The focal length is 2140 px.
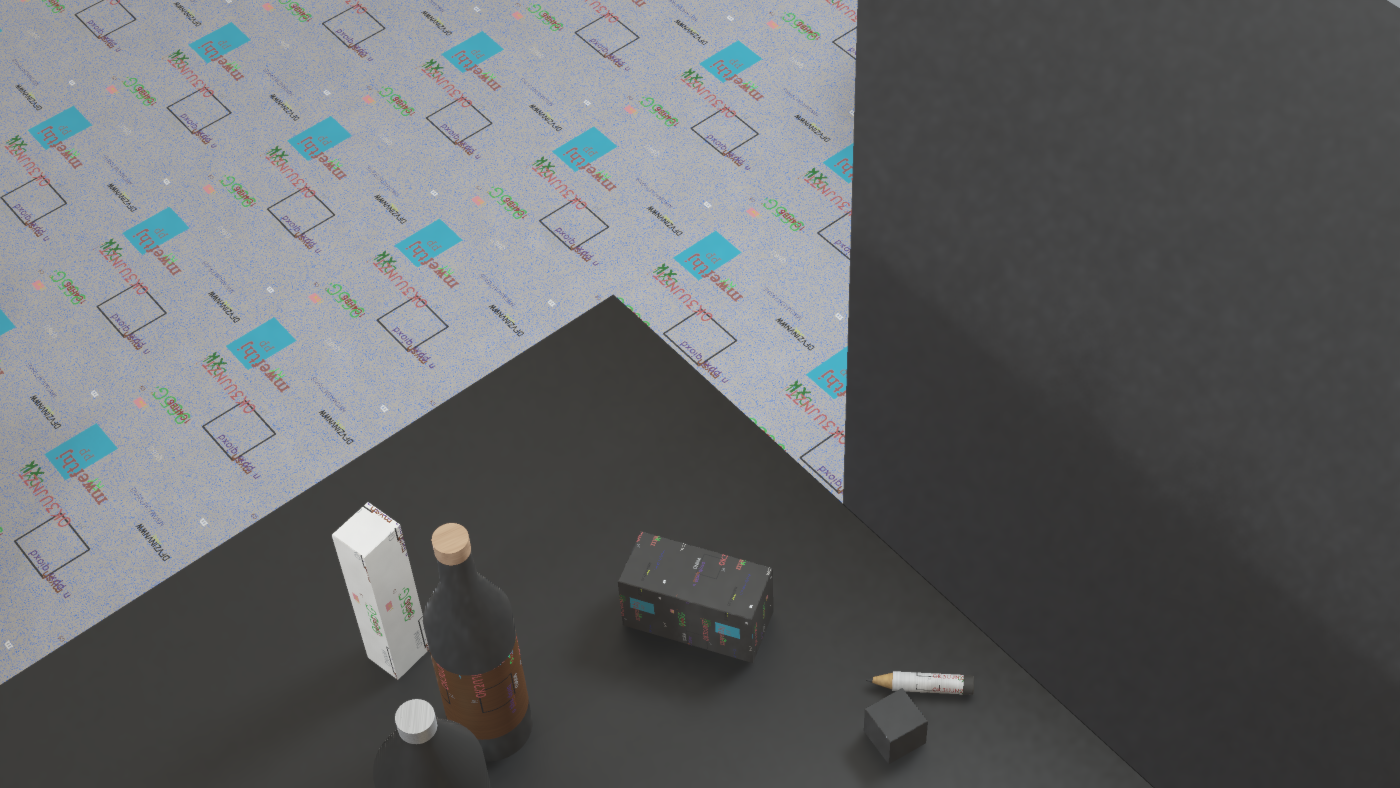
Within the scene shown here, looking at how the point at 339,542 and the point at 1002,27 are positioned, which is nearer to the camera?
the point at 339,542

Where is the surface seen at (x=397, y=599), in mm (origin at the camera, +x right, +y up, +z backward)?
(-272, -185, -1929)

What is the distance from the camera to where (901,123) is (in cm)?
234.6

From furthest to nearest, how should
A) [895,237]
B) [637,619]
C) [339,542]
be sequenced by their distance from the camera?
[895,237], [637,619], [339,542]

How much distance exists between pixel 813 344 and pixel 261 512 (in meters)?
0.867

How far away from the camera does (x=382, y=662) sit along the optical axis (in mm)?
2002

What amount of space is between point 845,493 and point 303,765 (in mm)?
1187

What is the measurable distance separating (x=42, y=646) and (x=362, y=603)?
1.247 m

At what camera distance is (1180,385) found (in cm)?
219.0

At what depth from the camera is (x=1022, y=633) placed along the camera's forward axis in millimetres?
2775

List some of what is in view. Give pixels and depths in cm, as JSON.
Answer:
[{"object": "cube", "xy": [895, 725], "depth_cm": 191.1}, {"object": "box", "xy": [382, 589], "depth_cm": 189.9}]

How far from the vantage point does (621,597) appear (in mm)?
1995

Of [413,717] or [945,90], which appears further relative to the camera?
[945,90]

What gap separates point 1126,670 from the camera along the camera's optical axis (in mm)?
2606

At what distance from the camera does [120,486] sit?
124.79 inches

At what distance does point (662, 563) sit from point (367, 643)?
28.5 centimetres

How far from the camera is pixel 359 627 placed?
198.0 centimetres

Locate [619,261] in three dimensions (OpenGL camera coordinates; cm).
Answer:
(-12.8, 21.1, -341.4)
